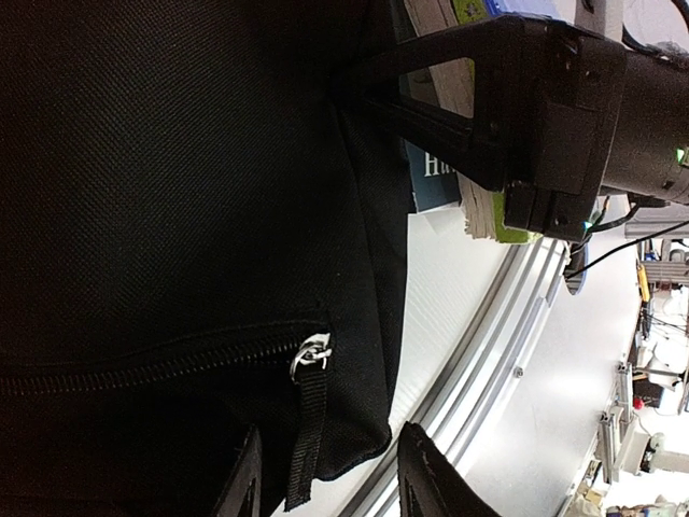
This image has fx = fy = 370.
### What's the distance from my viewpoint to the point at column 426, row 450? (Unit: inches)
3.0

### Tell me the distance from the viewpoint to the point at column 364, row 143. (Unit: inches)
6.2

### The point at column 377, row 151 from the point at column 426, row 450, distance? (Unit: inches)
5.1

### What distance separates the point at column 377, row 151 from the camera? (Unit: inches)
6.5

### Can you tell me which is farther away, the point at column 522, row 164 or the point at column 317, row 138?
point at column 317, row 138

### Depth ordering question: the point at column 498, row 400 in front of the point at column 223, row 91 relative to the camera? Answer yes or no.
No.

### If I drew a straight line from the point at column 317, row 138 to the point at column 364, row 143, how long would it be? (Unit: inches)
1.1

